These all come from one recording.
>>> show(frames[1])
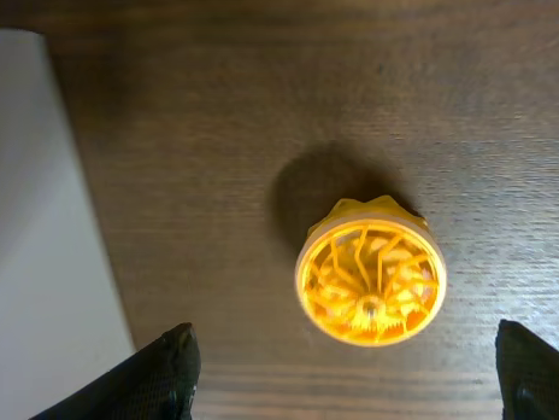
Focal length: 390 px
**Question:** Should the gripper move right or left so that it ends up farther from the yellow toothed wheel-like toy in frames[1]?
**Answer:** Left.

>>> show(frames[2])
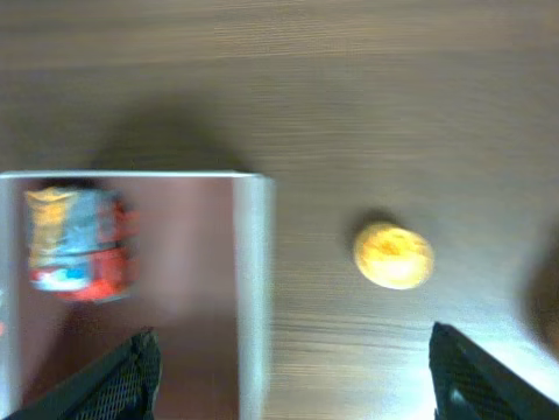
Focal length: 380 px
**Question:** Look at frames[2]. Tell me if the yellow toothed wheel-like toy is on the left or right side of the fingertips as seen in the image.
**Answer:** Right.

